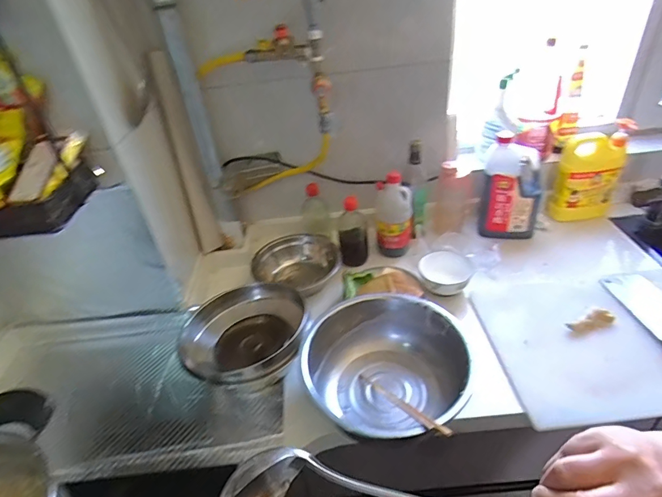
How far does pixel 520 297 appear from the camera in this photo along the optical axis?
3.078ft

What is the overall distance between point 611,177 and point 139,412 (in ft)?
4.27

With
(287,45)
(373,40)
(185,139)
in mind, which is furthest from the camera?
(373,40)

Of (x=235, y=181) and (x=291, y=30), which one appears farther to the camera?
(x=235, y=181)

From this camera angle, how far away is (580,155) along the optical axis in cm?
109.5

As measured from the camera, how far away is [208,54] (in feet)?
3.10

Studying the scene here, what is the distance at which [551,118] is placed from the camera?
44.32 inches

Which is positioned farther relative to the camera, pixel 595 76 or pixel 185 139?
pixel 595 76

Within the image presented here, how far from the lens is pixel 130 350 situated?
998 mm

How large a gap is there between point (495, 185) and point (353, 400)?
2.236 feet

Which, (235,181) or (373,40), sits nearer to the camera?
(235,181)

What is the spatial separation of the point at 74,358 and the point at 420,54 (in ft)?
4.44

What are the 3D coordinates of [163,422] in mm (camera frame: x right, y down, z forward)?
(-324, 336, 798)

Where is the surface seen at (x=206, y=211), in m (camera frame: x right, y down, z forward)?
(-0.336, -0.098, 1.111)

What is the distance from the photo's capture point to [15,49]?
24.00 inches

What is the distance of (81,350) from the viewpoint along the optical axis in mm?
1016

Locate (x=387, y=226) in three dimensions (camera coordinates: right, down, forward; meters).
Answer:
(0.149, -0.057, 1.080)

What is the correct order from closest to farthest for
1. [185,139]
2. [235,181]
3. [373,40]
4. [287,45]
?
[287,45] → [185,139] → [235,181] → [373,40]

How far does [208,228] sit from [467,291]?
70.3 cm

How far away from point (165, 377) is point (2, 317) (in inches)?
17.27

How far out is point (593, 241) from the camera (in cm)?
117.0

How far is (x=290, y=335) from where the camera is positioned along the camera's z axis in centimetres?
89.1

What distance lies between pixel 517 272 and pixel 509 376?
1.111 feet
